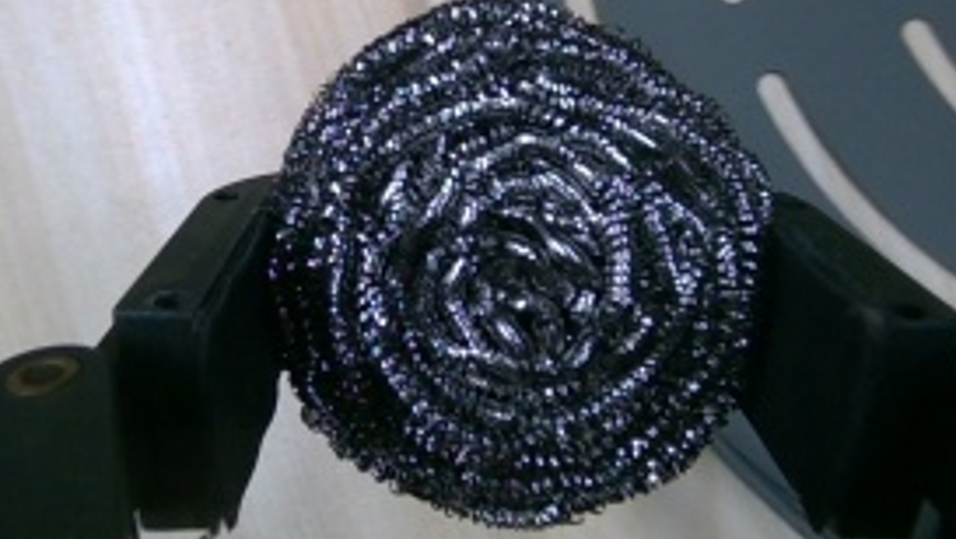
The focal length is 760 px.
Input: Where along the depth axis is the round steel scourer near (523, 190), counting from the camera? Roughly is fine.
Output: 7 cm
Input: need width of the round steel scourer near (523, 190)
Roughly is fine.
Output: 5 cm
